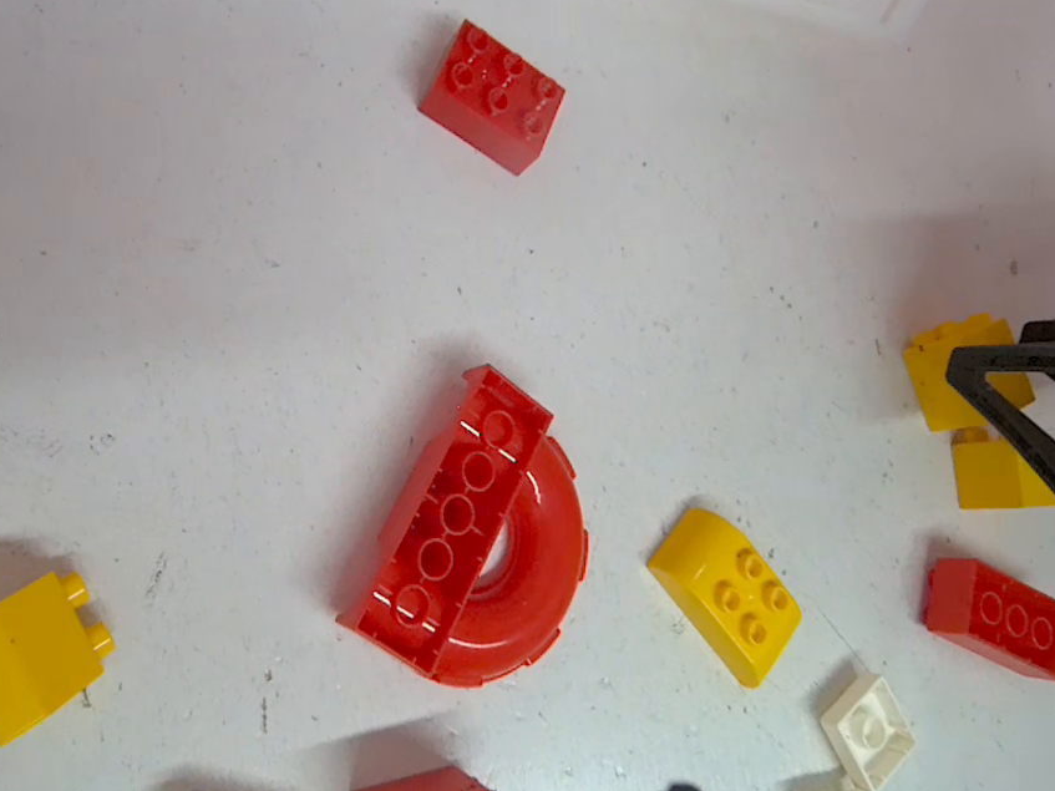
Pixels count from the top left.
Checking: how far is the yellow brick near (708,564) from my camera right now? Its depth is about 0.318 meters.
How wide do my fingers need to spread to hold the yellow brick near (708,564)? Around 0.036 meters, I'd say.
